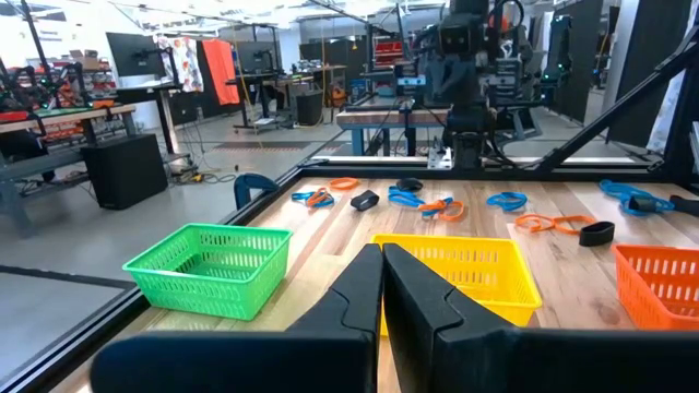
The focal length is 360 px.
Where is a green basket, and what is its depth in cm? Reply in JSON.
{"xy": [226, 282], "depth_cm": 34.4}
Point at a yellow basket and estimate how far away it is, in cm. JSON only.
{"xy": [478, 262], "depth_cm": 37.8}
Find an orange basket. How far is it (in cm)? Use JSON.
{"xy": [656, 269], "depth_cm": 32.3}
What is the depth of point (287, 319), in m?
0.363
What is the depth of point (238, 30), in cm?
422.6
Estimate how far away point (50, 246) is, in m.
2.518
